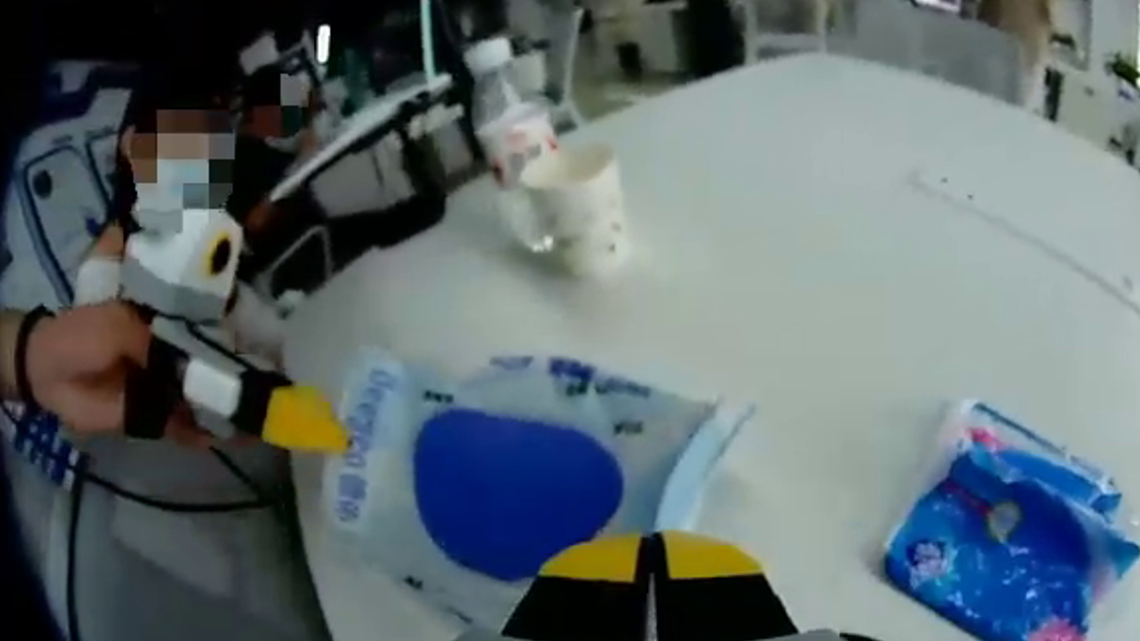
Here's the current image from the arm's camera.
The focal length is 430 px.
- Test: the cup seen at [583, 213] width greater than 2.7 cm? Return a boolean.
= true
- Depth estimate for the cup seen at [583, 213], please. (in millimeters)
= 261
